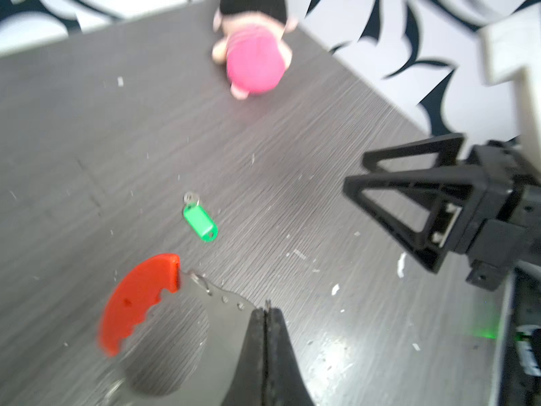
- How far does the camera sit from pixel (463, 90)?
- 443 millimeters.
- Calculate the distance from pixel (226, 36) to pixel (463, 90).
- 459 millimeters.
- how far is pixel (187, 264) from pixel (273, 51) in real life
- 298 millimeters.
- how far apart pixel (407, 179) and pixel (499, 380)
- 329 millimeters.
